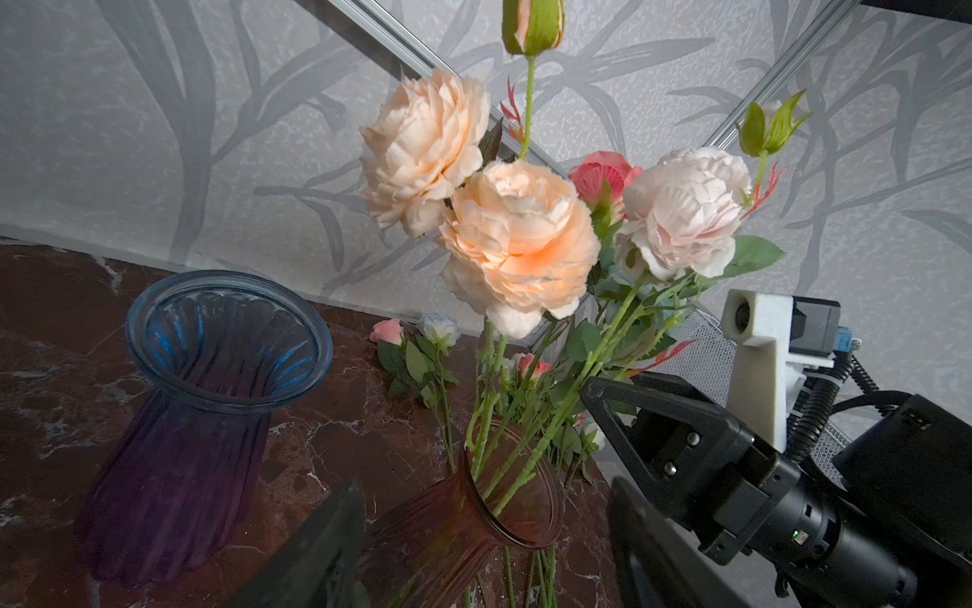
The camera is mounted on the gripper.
If the brown vase at column 430, row 543 were moved slightly rightward in the frame, would it get farther from the purple vase at column 228, row 338 in the image?
yes
Turn the image upside down: which of the brown vase at column 430, row 543 or the purple vase at column 228, row 338 would now appear lower?
the purple vase
Which direction word would guide someone correctly about where the brown vase at column 430, row 543 is relative to the purple vase at column 228, row 338, left or right?
right
